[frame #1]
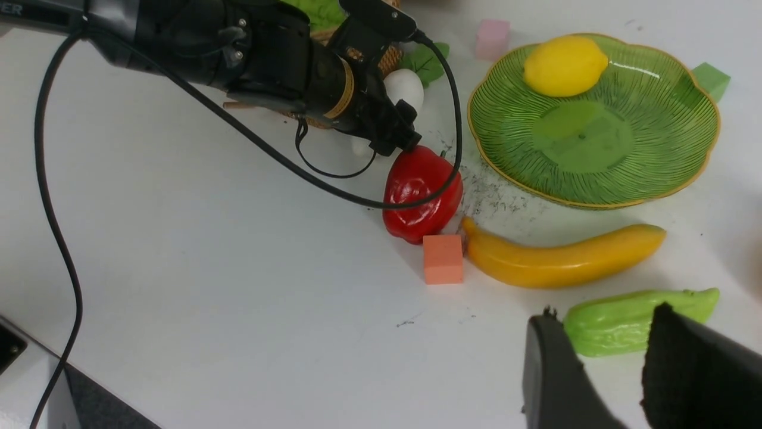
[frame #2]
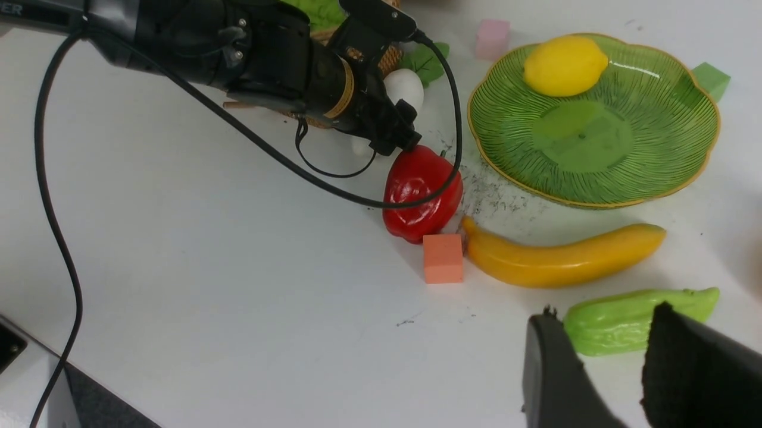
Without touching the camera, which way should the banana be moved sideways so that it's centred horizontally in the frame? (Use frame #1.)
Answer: left
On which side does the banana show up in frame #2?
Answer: right
